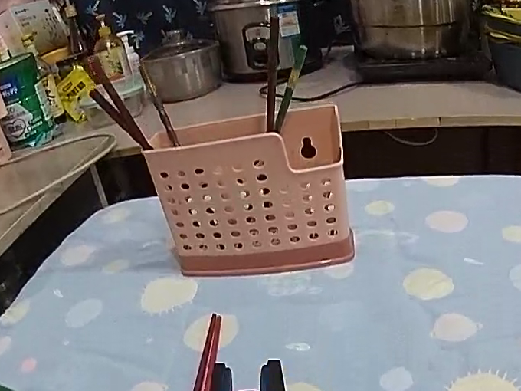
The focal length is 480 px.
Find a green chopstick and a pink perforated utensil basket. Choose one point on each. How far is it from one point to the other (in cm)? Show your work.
Green chopstick: pixel (302, 53), depth ≈ 37.5 cm
Pink perforated utensil basket: pixel (250, 198), depth ≈ 44.5 cm
Difference across the image ≈ 12.6 cm
Depth difference = 44.5 - 37.5 = 7.0 cm
Total distance = √(difference across the image² + depth difference²) = √(12.6² + 7.0²) = 14.4 cm
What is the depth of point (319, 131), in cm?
45.8
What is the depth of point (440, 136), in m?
0.798
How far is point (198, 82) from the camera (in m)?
1.007
